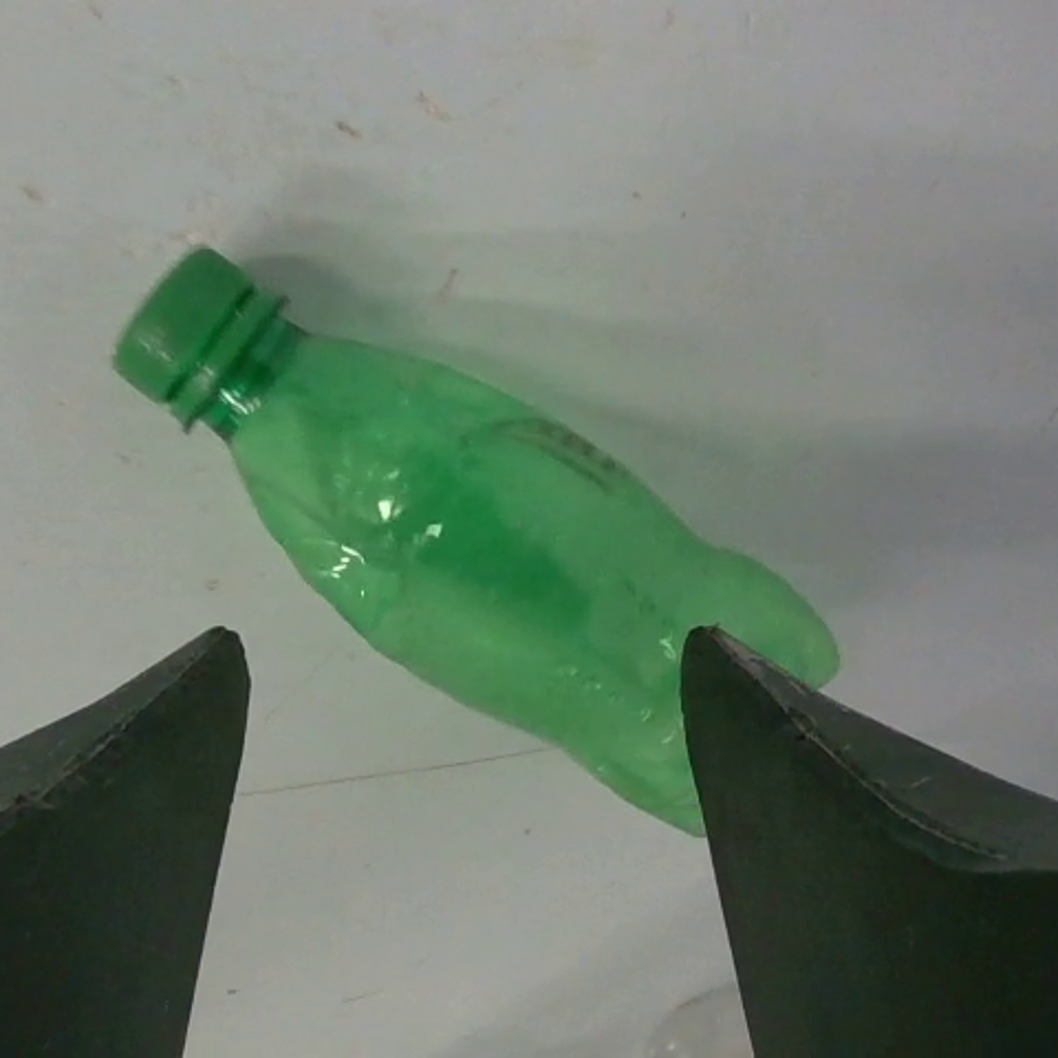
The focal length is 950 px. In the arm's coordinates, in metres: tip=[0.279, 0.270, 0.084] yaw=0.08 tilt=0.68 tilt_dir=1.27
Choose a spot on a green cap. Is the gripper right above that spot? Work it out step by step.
Green cap: pixel (179, 320)
Where the gripper would land: (414, 586)
Offset right in the image ≈ -0.038 m
Offset up in the image ≈ 0.048 m
Image right, in the arm's axes = (cos(yaw), sin(yaw)) = (cos(0.08), sin(0.08)) = (0.997, 0.080)
Image up, in the arm's axes = (-sin(yaw), cos(yaw)) = (-0.080, 0.997)
Move = offset right × image right + offset up × image up = -0.038 × (0.997, 0.080) + 0.048 × (-0.080, 0.997) = (-0.042, 0.045) m
Target = tip + move = (0.279, 0.270) + (-0.042, 0.045) = (0.237, 0.315) m
Distance to move = √((-0.042)² + 0.045²) = 0.062 m
Lined up (within 0.02 m)? 0.062 ≥ 0.02, so no
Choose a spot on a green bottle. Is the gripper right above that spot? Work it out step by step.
Green bottle: pixel (492, 552)
Where the gripper would land: (414, 586)
Offset right in the image ≈ 0.015 m
Offset up in the image ≈ 0.006 m
Image right, in the arm's axes = (cos(yaw), sin(yaw)) = (cos(0.08), sin(0.08)) = (0.997, 0.080)
Image up, in the arm's axes = (-sin(yaw), cos(yaw)) = (-0.080, 0.997)
Move = offset right × image right + offset up × image up = 0.015 × (0.997, 0.080) + 0.006 × (-0.080, 0.997) = (0.014, 0.007) m
Target = tip + move = (0.279, 0.270) + (0.014, 0.007) = (0.293, 0.277) m
Distance to move = √(0.014² + 0.007²) = 0.016 m
Lined up (within 0.02 m)? 0.016 < 0.02, so yes
